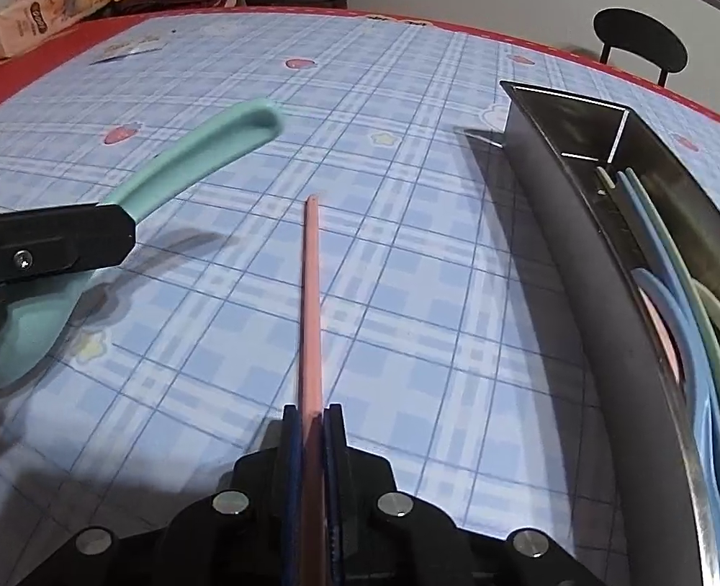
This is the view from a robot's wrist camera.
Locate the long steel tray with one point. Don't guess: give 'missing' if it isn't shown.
586,257

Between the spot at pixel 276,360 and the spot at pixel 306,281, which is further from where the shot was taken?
spot at pixel 306,281

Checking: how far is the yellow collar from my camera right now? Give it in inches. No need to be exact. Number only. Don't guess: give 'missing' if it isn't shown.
missing

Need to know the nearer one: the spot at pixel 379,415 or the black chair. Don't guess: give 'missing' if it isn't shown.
spot at pixel 379,415

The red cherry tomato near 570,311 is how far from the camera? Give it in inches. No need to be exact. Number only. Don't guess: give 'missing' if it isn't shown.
missing

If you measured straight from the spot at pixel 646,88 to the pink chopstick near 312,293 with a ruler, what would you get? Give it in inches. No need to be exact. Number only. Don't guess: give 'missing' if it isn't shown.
19

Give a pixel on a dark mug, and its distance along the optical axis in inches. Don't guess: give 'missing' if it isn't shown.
missing

